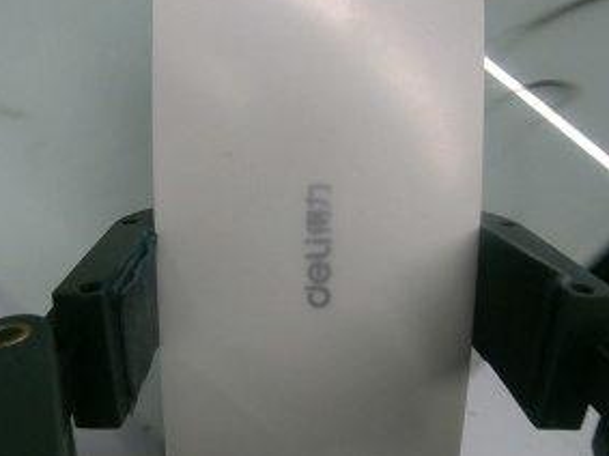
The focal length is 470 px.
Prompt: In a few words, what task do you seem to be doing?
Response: Gripping a white, flat-faced object

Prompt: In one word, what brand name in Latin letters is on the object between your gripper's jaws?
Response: deli

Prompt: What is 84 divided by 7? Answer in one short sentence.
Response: 84 divided by 7 is 12.

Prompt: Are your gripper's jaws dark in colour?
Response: Yes, they're dark.

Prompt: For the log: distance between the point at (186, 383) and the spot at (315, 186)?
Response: Around 4.7 centimeters.

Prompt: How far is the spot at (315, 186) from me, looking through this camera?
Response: Around 8.9 centimeters.

